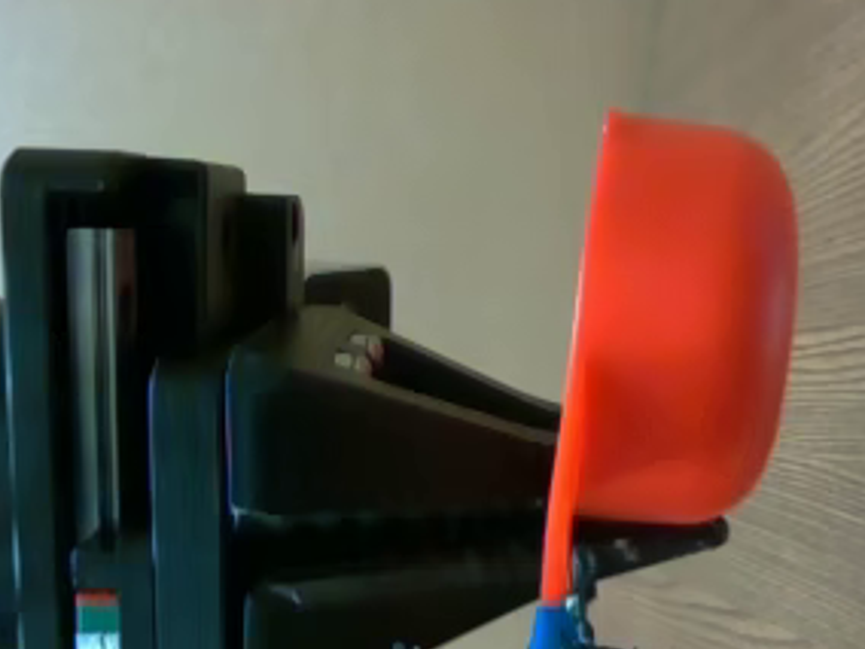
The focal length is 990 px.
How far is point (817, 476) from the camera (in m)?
0.52
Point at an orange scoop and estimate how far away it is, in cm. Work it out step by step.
Pixel: (689, 281)
Opposite edges: (657, 521), (709, 129)
Apparent size = sqrt((709 - 657)**2 + (521 - 129)**2) = 395 px
Real size ~ 5.2 cm
Distance from the camera = focal length * real size / apparent size = 990 * 5.2 / 395 = 13.0 cm
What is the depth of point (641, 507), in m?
0.13
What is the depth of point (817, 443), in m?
0.52
